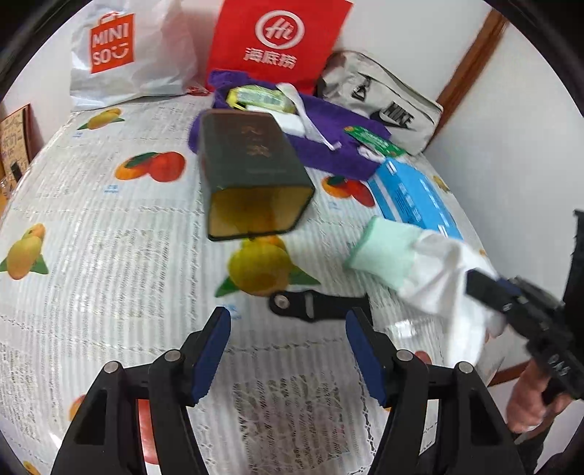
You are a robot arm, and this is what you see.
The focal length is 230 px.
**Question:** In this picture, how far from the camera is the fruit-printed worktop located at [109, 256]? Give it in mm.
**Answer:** I'd say 138 millimeters.

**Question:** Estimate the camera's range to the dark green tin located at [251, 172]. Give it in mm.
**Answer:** Its depth is about 146 millimeters.

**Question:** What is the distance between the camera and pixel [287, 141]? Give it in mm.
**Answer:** Looks like 184 millimeters.

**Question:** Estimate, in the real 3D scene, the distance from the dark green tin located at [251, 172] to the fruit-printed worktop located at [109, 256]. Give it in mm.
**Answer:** Roughly 132 millimeters in a straight line.

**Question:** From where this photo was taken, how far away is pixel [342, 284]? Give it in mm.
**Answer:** 200 millimeters from the camera.

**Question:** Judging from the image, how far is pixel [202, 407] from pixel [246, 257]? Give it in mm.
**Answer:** About 122 millimeters apart.

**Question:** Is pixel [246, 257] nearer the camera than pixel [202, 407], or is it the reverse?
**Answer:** Pixel [202, 407].

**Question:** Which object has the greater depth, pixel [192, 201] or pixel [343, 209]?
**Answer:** Pixel [343, 209] is farther.

